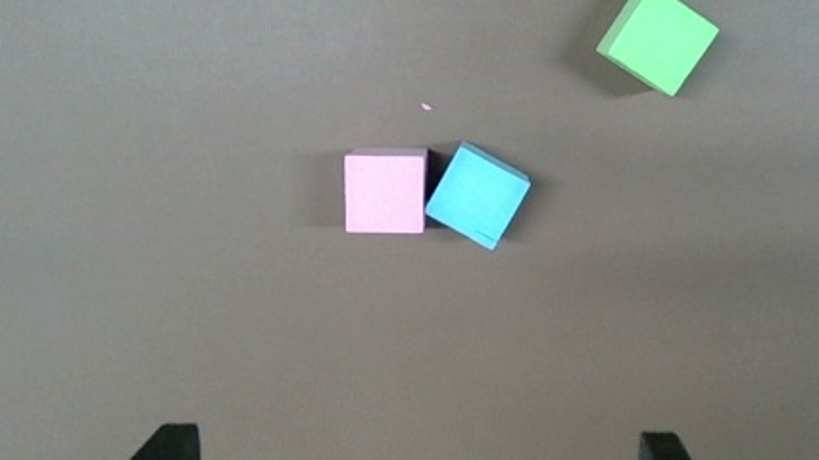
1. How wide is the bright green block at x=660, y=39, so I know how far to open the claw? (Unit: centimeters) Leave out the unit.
6.7
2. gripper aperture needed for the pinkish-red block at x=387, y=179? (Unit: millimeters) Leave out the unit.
60
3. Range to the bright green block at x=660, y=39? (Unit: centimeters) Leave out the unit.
55.0
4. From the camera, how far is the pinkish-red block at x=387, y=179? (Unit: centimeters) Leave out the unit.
56.6
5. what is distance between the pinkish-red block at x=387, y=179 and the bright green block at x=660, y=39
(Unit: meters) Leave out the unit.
0.229
